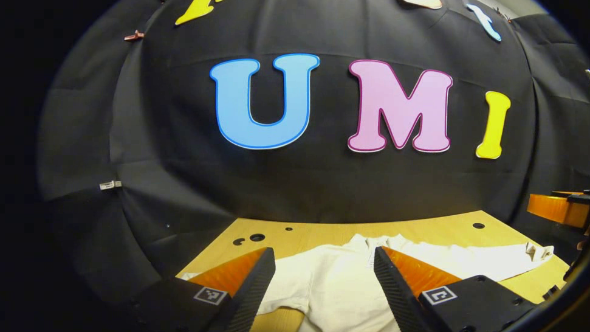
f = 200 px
Q: How much is the distance from the spot at (260, 266) to the spot at (368, 95)? Report lengths in cm.
A: 53.9
Q: How much is the distance from the spot at (236, 74) to the spot at (349, 260)? Report lengths in cm.
A: 69.8
Q: How much is the distance from the spot at (355, 130) to the spot at (253, 47)? Report lengths in cm.
A: 44.2
Q: Is the gap between the camera and the spot at (349, 260) smaller than 91 cm? Write 1 for yes and 0 for no.
A: 1
Q: How much farther from the viewer is the spot at (368, 95) than the spot at (260, 266)? Report lengths in cm.
A: 37.6
Q: For this image, is the camera closer to the spot at (236, 74) or not, when compared with the spot at (256, 269)? Write 1 for yes and 0 for no.
A: 0
Q: What is the distance between the camera and the spot at (253, 47)? Report lengths in cm.
A: 49.9
Q: camera to the spot at (355, 130) distance pls
Report lengths in cm.
A: 54.0
